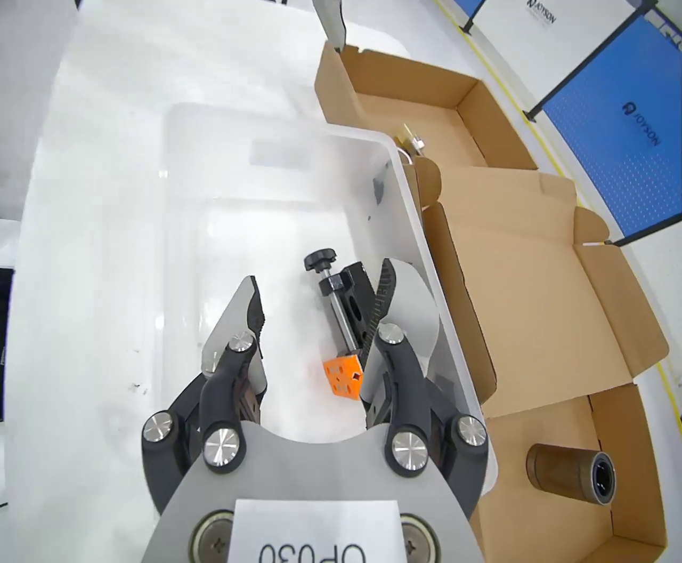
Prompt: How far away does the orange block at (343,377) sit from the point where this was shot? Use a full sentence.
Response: The depth at the orange block at (343,377) is 8.4 inches.

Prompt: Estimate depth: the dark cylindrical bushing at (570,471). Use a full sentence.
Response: Relative to the camera, the dark cylindrical bushing at (570,471) sits at a depth of 9.3 inches.

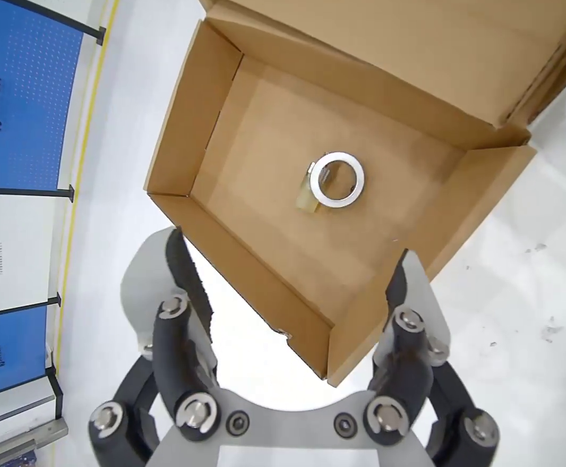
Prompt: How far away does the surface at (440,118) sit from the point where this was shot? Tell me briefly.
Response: The depth at the surface at (440,118) is 6.9 inches.

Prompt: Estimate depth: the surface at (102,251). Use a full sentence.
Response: Relative to the camera, the surface at (102,251) sits at a depth of 75.0 inches.

